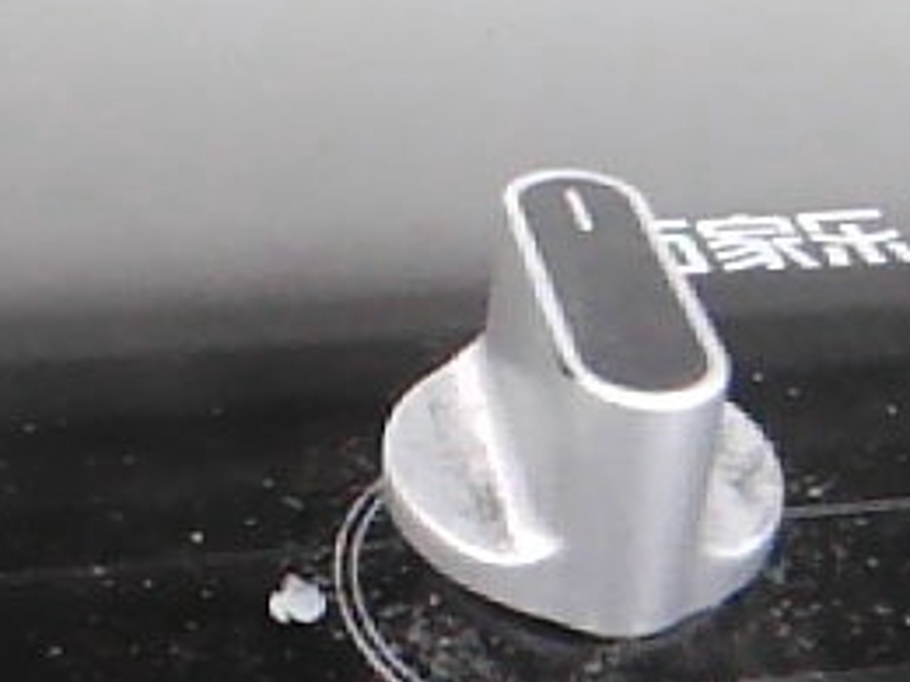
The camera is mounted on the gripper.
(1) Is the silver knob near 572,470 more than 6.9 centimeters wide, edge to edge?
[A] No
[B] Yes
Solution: A
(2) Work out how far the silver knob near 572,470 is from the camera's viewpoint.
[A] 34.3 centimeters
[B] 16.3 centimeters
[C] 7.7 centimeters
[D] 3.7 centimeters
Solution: B
